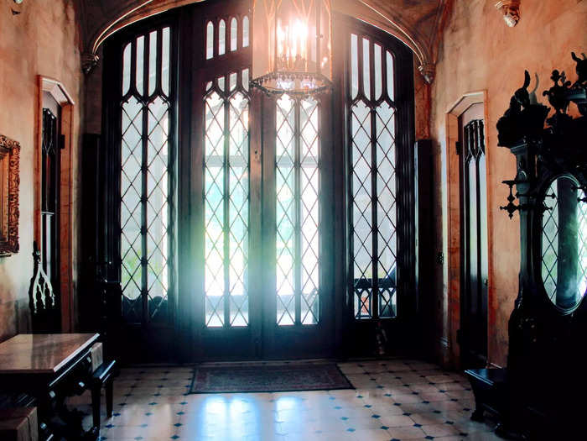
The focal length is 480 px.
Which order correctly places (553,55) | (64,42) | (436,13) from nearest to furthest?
(553,55), (64,42), (436,13)

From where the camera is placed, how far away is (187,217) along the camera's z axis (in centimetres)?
598

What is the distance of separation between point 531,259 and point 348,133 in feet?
10.3

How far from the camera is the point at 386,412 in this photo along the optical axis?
13.8 ft

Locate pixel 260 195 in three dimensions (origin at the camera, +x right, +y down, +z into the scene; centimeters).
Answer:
(-42, -32, 610)

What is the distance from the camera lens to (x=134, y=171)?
19.6ft

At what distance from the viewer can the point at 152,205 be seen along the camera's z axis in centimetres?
599

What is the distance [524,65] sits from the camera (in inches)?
165

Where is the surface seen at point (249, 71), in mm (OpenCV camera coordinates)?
(-563, -1898, 6199)

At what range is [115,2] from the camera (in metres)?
5.52

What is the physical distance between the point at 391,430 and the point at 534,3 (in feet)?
12.1

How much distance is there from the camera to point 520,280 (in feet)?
12.4

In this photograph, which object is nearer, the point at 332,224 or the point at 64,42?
the point at 64,42

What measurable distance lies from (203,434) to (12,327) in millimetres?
1711

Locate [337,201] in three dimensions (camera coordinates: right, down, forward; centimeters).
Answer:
(56, -25, 616)

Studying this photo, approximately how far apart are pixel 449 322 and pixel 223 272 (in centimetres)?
277

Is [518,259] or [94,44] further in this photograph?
[94,44]

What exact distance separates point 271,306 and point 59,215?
264 centimetres

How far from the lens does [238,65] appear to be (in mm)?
6195

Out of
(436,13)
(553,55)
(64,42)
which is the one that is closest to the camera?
(553,55)

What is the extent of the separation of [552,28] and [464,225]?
2.31 meters

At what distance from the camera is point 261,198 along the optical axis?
610cm

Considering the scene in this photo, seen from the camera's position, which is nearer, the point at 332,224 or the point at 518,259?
the point at 518,259
